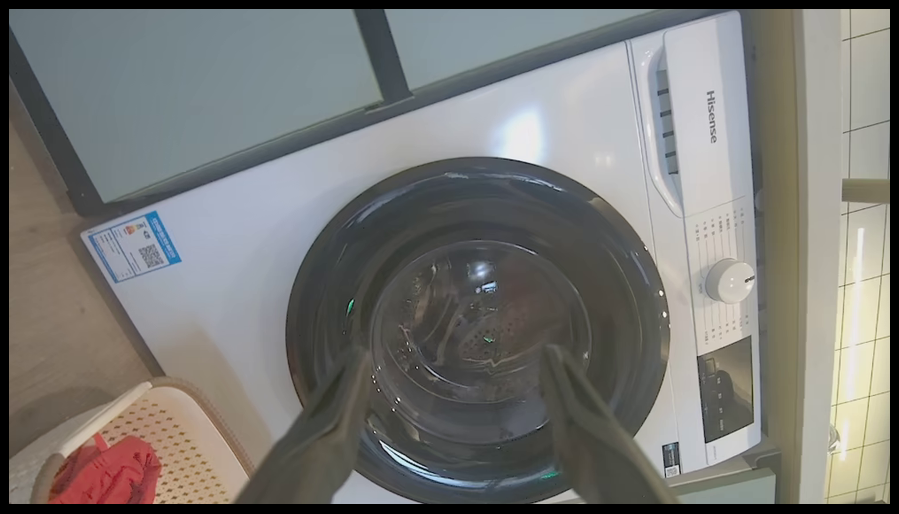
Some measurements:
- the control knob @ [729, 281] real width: 5.5 centimetres
